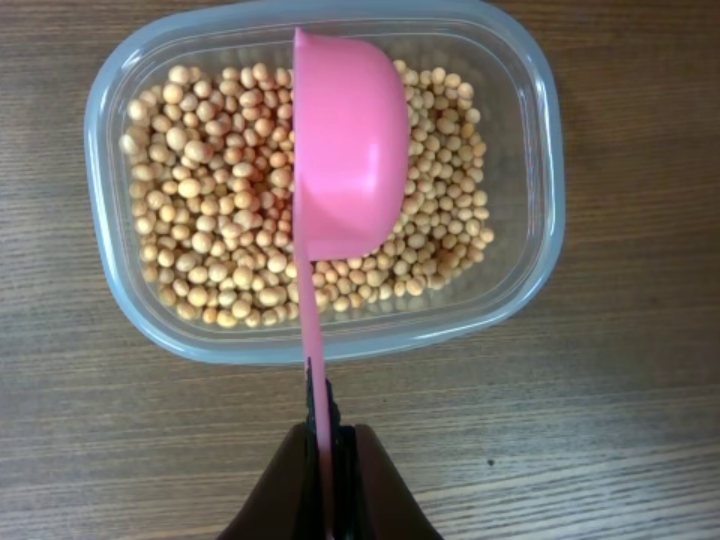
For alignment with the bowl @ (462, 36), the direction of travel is right.
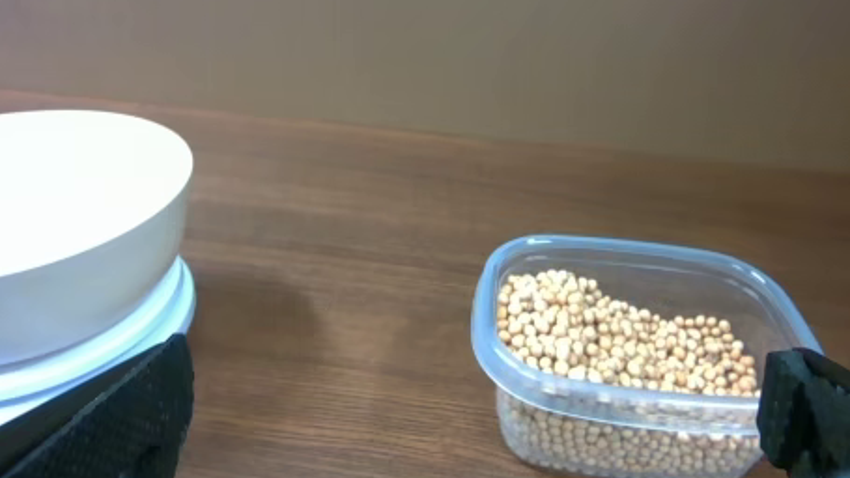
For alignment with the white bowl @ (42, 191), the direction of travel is left.
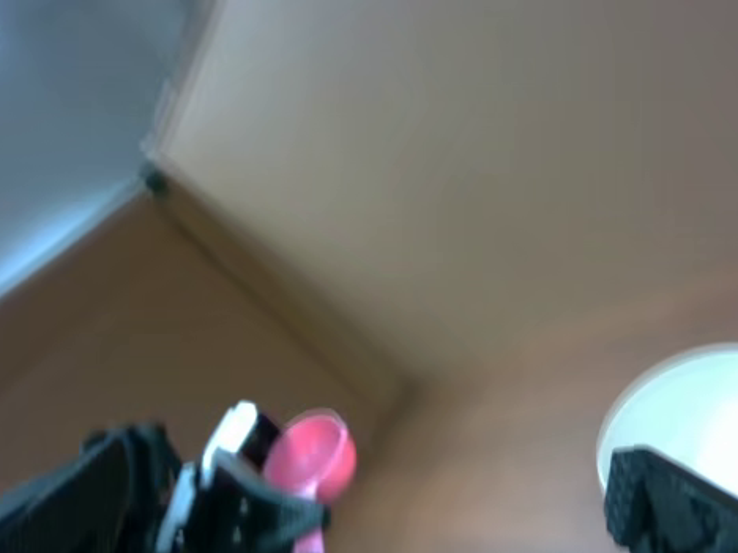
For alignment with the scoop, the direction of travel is left.
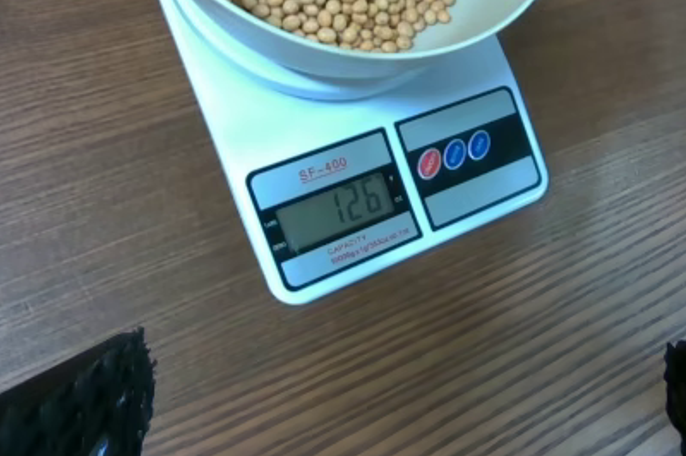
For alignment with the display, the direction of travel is left.
